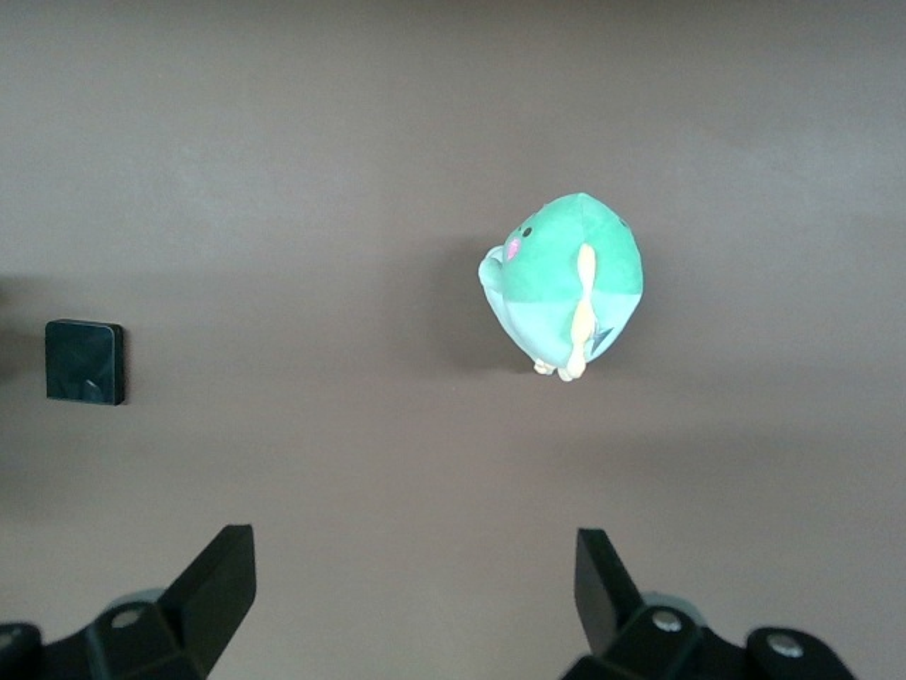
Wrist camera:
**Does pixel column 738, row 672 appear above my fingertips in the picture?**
no

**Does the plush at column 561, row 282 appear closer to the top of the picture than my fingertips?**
yes

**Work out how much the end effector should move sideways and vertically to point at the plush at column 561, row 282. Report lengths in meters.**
0.086 m to the right, 0.075 m up

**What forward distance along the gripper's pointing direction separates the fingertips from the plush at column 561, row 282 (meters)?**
0.231 m

